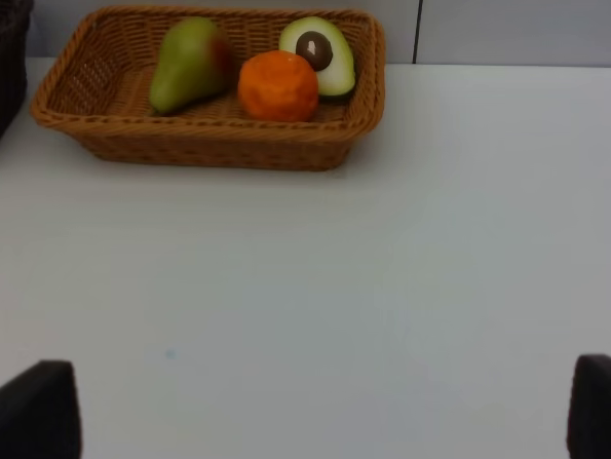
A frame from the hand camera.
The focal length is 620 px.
Prompt: Point column 431, row 264 further away than point column 221, row 168?
Response: no

Prompt: Point column 365, row 109 and point column 511, row 223: distance? (Unit: centimeters)
Response: 15.6 centimetres

Prompt: Tell me the distance between point column 545, row 256 and point column 523, row 17. (Unit: centimeters)
Response: 26.6 centimetres

Prompt: How much distance separates the camera from point column 511, row 223? (Unit: centimeters)
Response: 50.9 centimetres

